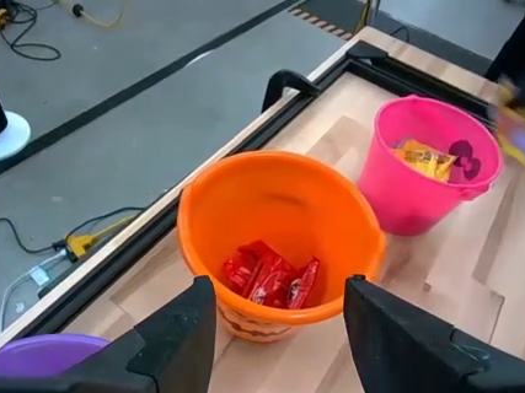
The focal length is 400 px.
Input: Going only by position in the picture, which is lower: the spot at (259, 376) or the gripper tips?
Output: the spot at (259, 376)
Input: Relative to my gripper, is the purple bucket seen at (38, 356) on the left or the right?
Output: left
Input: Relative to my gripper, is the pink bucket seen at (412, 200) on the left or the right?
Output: right
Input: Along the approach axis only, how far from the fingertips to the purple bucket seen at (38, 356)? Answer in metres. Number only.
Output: 0.111
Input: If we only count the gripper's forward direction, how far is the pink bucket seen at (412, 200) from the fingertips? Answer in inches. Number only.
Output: 13.0
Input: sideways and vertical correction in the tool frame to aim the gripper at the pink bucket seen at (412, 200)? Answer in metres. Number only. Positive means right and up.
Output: [0.175, -0.070]
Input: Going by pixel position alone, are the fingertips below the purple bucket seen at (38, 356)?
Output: no
